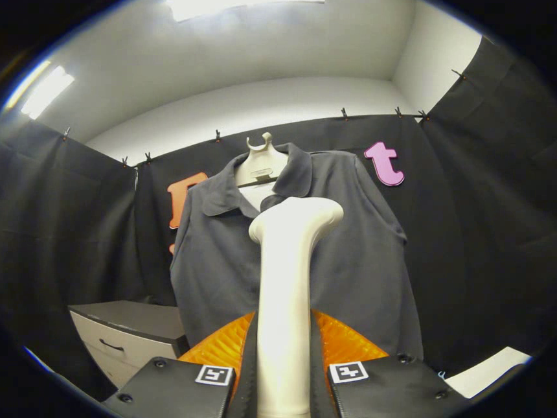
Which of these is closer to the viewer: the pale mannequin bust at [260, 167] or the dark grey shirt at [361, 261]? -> the dark grey shirt
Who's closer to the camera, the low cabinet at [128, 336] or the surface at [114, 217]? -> the low cabinet at [128, 336]
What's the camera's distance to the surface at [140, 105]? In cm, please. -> 194.0 cm
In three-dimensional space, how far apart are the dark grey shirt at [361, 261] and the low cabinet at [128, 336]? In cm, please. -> 56.8 cm
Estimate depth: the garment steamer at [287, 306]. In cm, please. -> 10.8 cm
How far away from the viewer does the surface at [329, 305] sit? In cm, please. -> 30.2 cm
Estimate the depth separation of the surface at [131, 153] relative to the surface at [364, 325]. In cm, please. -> 164.0 cm
